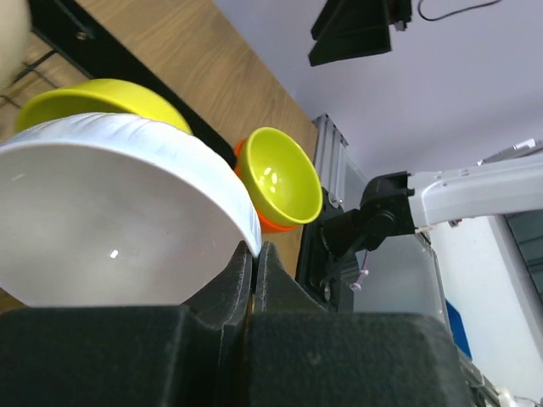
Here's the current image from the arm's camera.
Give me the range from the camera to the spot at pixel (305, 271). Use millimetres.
The spot at pixel (305, 271) sits 451 mm from the camera.
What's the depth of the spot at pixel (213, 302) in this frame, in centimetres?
The camera sees the spot at pixel (213, 302) at a depth of 8.2 cm.
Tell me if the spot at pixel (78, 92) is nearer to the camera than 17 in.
yes
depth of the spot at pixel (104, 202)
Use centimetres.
The range from the camera to the spot at pixel (104, 202) is 15.7 cm.
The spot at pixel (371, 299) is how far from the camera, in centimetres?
Seen from the camera, the spot at pixel (371, 299) lies at a depth of 56.3 cm.
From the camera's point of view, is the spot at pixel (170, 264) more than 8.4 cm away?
yes
